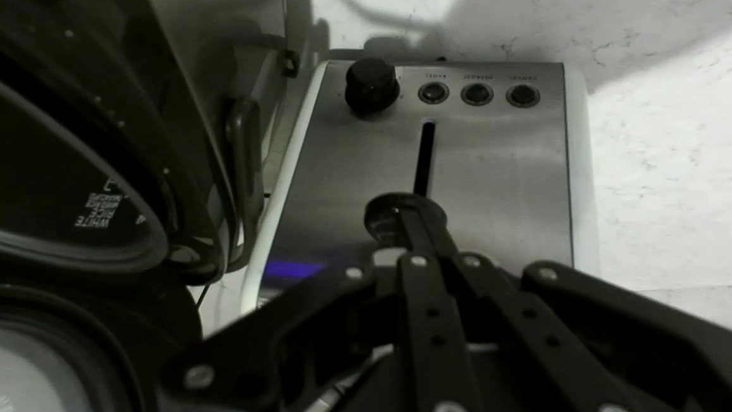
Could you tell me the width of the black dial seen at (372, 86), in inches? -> 1
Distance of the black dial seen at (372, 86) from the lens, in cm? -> 24
